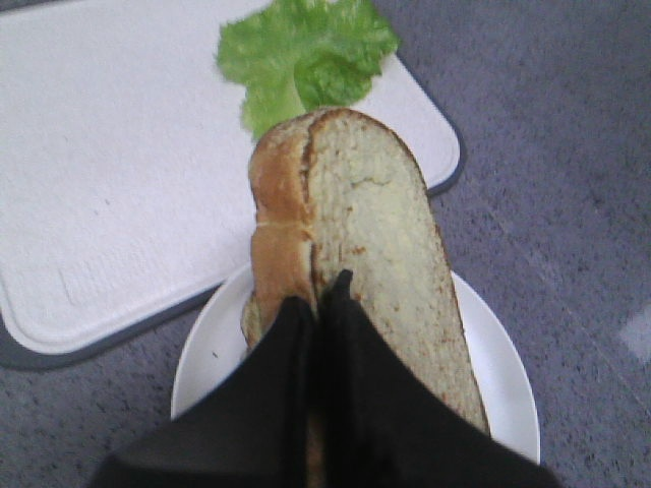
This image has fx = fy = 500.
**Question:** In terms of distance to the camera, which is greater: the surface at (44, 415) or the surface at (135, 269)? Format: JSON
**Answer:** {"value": "surface at (135, 269)"}

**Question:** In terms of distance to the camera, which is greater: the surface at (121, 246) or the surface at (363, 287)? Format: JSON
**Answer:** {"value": "surface at (121, 246)"}

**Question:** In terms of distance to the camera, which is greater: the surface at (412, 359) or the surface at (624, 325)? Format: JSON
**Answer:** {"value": "surface at (624, 325)"}

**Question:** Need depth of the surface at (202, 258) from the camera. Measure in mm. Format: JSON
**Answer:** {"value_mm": 286}

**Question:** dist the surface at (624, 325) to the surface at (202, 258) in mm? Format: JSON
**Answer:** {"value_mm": 264}

